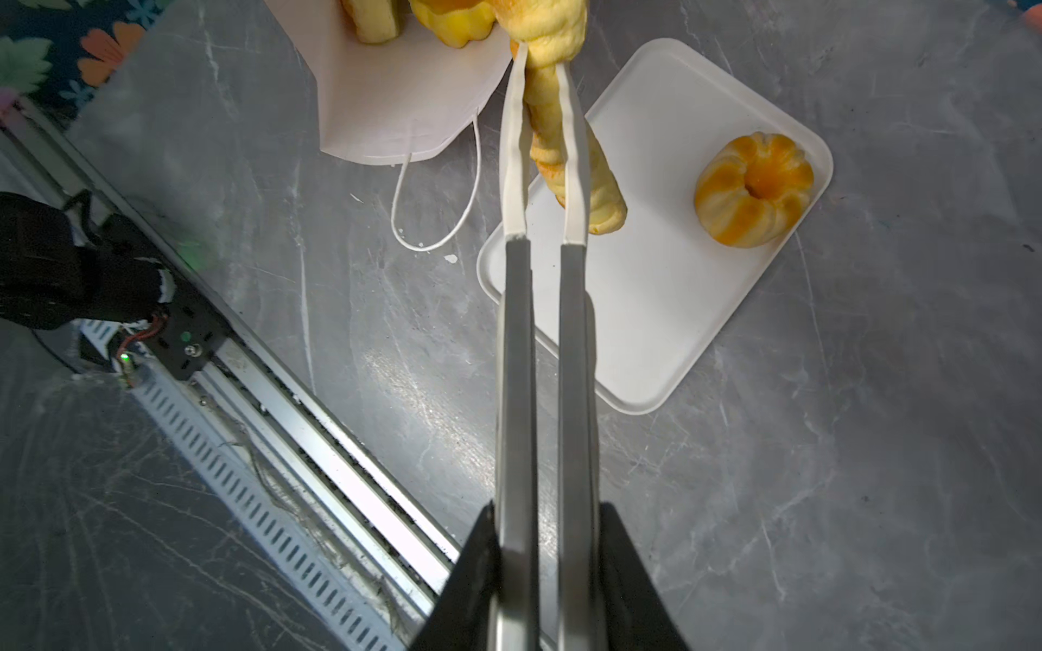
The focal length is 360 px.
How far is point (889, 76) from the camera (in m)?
0.357
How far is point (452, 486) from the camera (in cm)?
35.0
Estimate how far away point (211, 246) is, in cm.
40.7
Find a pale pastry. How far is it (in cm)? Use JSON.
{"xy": [754, 184], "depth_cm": 32.2}
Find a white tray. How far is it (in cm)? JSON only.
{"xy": [667, 283], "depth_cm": 35.0}
